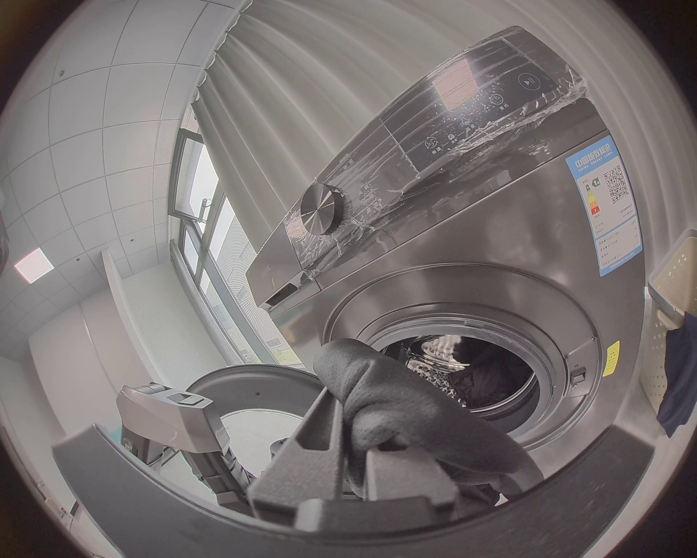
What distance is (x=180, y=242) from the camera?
9.006ft

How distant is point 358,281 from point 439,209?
124 mm

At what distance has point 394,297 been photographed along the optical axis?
8.90 inches

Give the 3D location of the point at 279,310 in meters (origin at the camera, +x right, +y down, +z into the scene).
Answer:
(-0.143, 0.064, 0.367)

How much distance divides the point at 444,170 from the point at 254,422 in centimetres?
48.0

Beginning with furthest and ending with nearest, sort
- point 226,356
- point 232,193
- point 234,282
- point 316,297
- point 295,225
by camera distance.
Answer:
point 226,356 > point 234,282 > point 232,193 > point 316,297 > point 295,225

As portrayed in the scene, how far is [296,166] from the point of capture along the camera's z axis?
0.80m

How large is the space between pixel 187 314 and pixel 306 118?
12.433 feet

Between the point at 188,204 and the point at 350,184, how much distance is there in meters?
3.21

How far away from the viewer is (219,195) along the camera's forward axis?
1652 millimetres

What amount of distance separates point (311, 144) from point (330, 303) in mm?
782

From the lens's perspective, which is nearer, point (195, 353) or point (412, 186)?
point (412, 186)

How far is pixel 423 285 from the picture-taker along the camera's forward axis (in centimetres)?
19.9

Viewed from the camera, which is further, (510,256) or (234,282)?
(234,282)

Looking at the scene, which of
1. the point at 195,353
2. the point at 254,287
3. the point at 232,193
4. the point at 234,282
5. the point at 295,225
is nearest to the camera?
the point at 295,225

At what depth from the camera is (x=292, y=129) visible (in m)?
0.72

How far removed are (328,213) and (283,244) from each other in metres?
0.12

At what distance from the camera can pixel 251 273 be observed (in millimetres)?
376

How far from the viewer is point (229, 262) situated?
2.15m

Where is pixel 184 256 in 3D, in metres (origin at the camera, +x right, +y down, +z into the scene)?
(-3.154, -0.431, 2.881)

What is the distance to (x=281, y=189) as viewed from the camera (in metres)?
0.89

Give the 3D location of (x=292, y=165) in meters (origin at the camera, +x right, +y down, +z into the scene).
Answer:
(-0.272, -0.544, 0.799)
